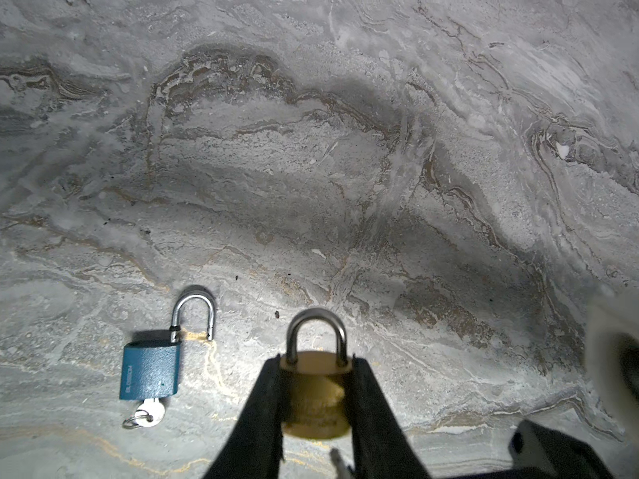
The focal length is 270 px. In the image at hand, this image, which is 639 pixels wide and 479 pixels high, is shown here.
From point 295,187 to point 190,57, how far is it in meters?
0.13

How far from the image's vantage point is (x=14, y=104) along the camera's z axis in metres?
0.19

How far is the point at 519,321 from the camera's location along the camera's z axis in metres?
0.30

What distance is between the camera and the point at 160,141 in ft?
0.69

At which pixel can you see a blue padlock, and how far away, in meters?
(149,375), 0.199 meters

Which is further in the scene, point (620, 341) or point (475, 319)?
point (475, 319)

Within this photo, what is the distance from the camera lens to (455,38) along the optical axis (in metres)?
0.28

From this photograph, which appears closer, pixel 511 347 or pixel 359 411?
pixel 359 411

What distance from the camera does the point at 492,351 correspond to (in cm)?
29.5

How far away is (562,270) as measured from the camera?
1.058 ft

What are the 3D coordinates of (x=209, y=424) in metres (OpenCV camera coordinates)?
(-0.088, 0.138, 0.222)

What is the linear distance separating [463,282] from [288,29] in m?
0.29

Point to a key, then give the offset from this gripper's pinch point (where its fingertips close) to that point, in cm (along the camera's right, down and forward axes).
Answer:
[151, 412], offset (-12.4, 7.4, 10.9)

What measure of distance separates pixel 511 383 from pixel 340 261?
0.23 m

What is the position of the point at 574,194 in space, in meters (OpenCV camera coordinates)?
(0.315, -0.052, 0.329)

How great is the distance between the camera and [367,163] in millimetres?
258

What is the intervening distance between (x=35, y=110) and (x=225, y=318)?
0.20 m

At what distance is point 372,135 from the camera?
259 mm

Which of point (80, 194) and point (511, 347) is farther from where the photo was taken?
point (511, 347)

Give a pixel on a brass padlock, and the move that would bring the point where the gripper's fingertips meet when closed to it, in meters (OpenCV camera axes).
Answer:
[315, 394], offset (0.000, -0.006, -0.020)
